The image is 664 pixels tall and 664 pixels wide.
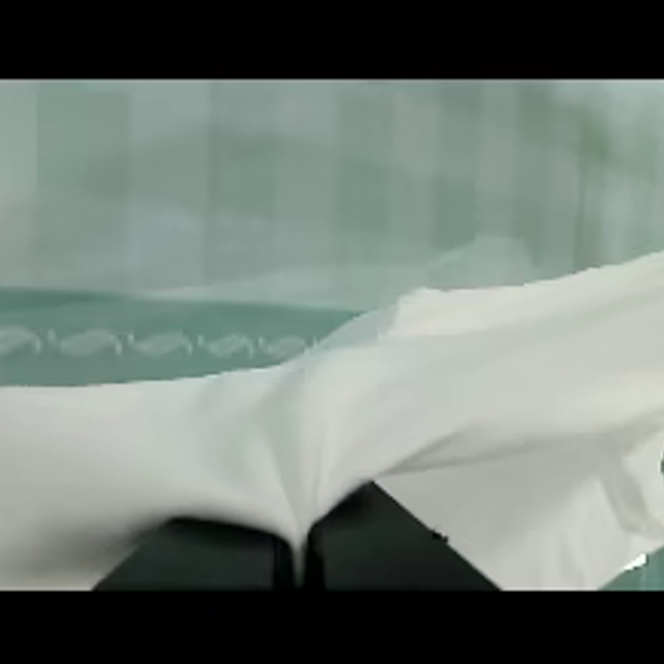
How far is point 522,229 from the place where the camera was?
0.50m

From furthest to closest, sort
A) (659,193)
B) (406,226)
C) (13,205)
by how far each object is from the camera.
(659,193), (406,226), (13,205)

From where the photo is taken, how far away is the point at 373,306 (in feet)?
1.35

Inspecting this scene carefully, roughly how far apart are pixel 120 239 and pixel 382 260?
15.8 cm

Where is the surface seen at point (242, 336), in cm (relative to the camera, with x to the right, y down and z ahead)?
(-4.4, 0.2, 35.4)

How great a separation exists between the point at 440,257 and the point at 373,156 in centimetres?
7.8

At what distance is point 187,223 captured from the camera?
33.2cm

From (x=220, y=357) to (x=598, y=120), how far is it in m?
0.37

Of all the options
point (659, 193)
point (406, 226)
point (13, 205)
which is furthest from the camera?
point (659, 193)

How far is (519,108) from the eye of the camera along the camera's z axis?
49.1 cm

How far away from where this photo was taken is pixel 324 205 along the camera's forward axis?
386 millimetres

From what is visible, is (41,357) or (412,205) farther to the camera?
(412,205)

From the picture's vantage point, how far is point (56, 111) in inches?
11.48

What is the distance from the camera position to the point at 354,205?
0.40m

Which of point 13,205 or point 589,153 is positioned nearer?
point 13,205

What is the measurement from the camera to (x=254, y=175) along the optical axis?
1.167 ft

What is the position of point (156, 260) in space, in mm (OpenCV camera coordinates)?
(-78, -32, 323)

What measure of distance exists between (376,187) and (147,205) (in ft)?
0.46

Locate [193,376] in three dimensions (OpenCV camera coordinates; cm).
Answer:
(-6.4, 2.0, 33.7)

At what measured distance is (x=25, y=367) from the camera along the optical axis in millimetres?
286

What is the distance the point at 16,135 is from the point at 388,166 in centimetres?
20.5

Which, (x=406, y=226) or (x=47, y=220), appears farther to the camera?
(x=406, y=226)

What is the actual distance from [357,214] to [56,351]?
0.18 m
